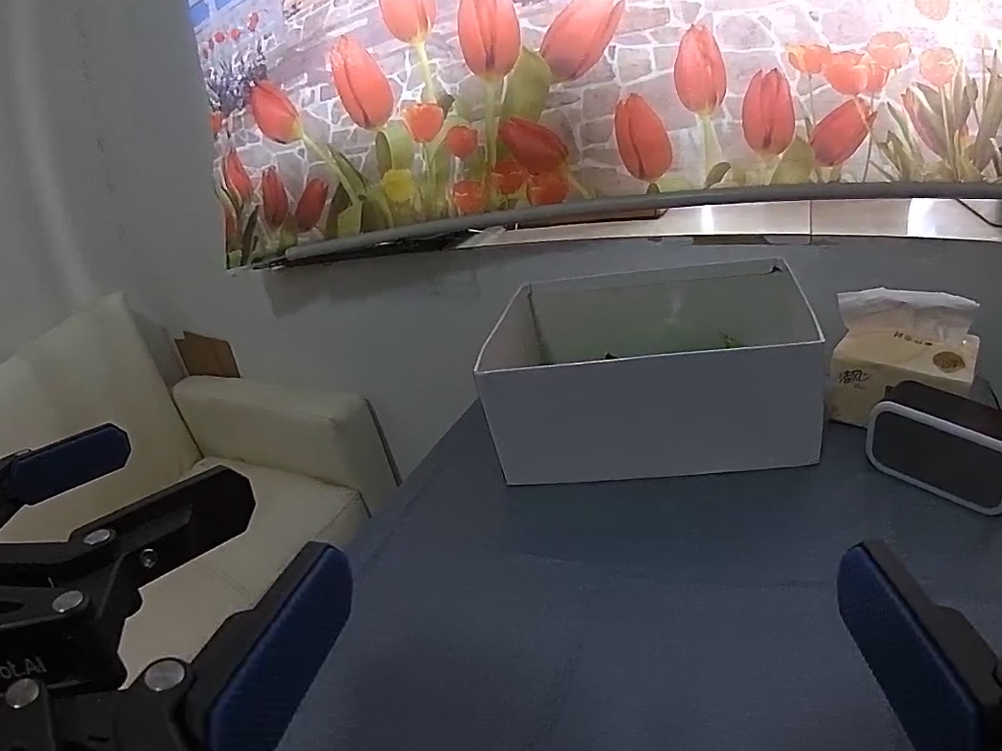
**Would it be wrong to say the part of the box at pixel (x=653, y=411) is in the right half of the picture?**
No

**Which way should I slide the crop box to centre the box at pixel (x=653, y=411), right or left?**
Right

